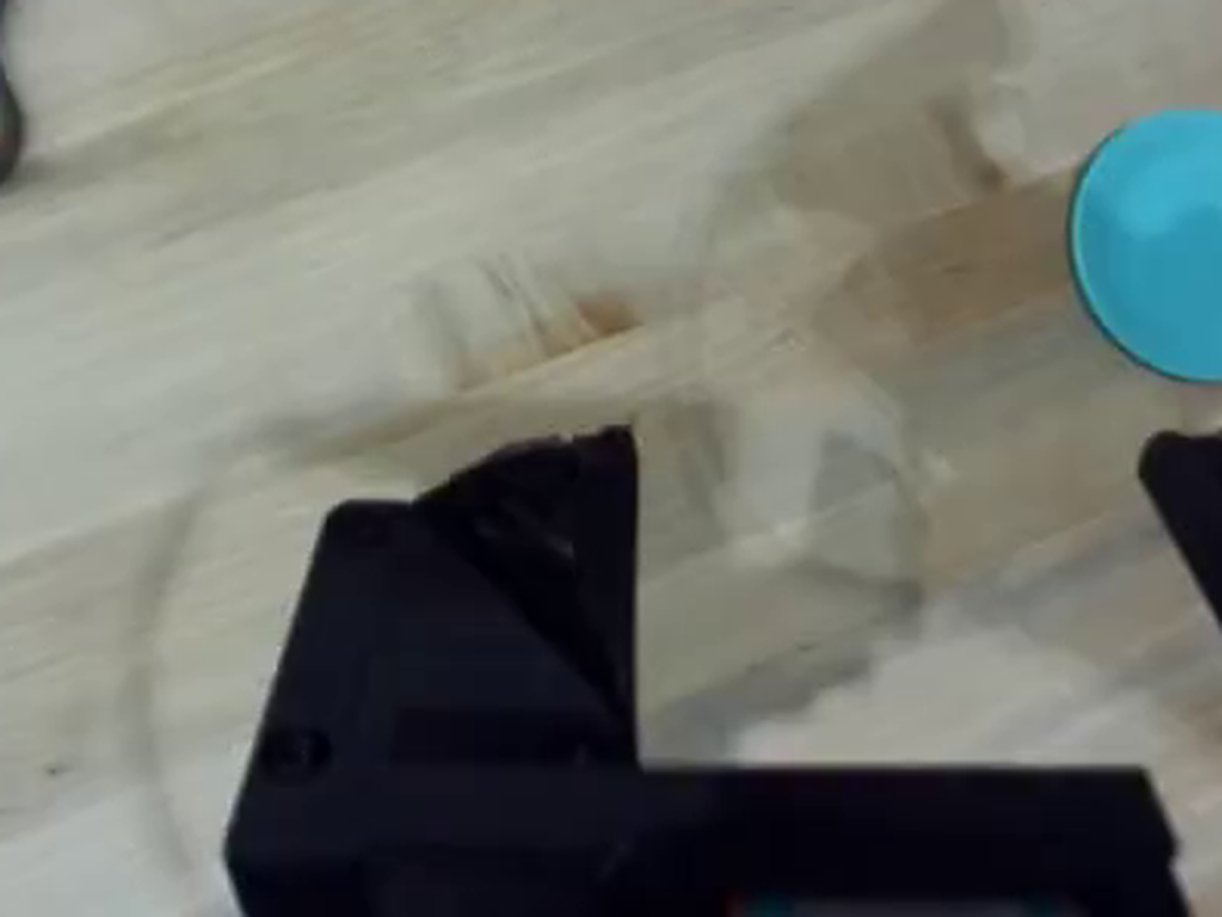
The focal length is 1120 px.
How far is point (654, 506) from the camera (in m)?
0.428
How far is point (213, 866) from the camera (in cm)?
39.3
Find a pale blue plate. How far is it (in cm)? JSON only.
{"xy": [1195, 213], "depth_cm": 46.9}
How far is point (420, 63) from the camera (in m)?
0.436
